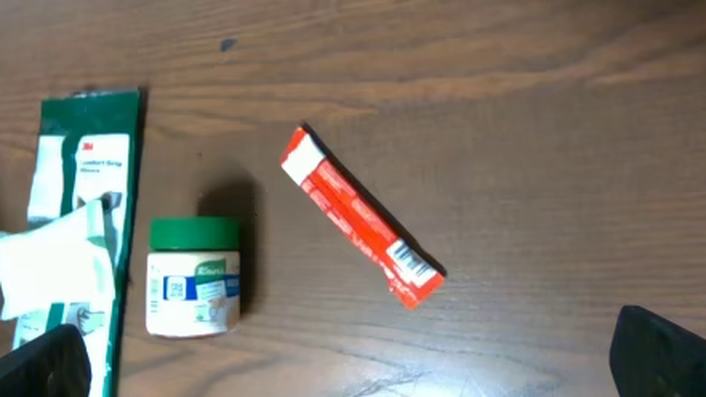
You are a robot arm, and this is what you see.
<question>Could you figure out which of the spot at pixel (285, 79) and the spot at pixel (0, 205) is farther away?</question>
<answer>The spot at pixel (0, 205).</answer>
<question>Distance between the spot at pixel (234, 216) and the spot at pixel (413, 95) please</question>
<answer>6.8 in.</answer>
<question>What's the additional depth of the spot at pixel (244, 384) compared with the spot at pixel (697, 151)?</question>
<answer>4.1 in.</answer>
<question>Could you estimate how far the spot at pixel (561, 120) is from the camera?</question>
<answer>13.0 in.</answer>
<question>How far from the camera would you say the spot at pixel (234, 216) is?</question>
<answer>16.5 in.</answer>
<question>Along the viewing direction, how far away is the spot at pixel (413, 95)?</question>
<answer>14.5 in.</answer>
